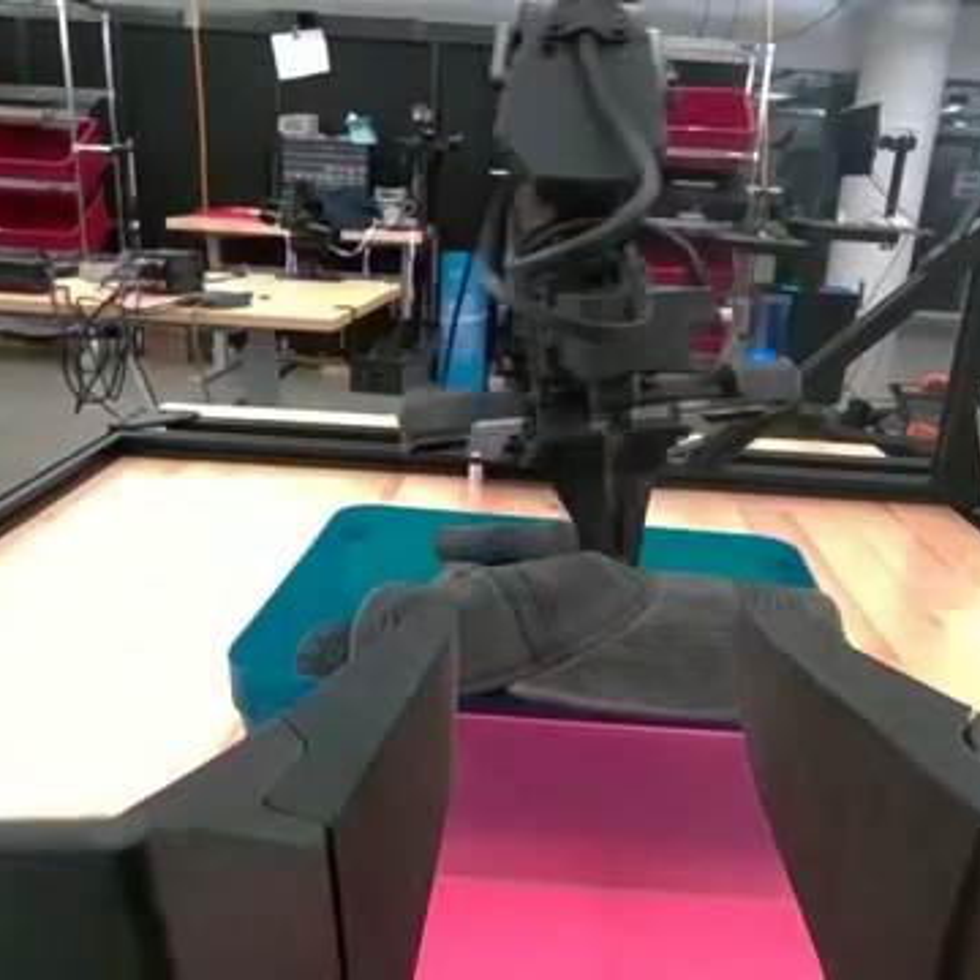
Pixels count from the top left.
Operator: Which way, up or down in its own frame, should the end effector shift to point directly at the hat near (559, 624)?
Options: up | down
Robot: down
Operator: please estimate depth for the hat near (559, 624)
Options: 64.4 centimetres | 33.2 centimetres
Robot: 33.2 centimetres
